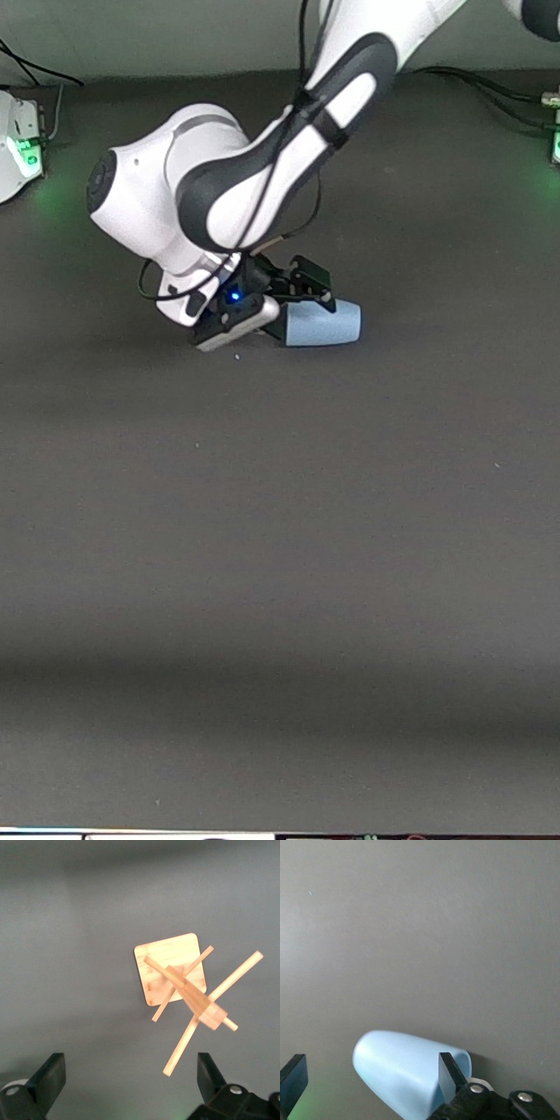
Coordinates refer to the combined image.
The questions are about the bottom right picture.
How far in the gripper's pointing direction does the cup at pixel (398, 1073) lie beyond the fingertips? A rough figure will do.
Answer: ~2 cm
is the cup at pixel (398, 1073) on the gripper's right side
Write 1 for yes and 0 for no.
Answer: 1
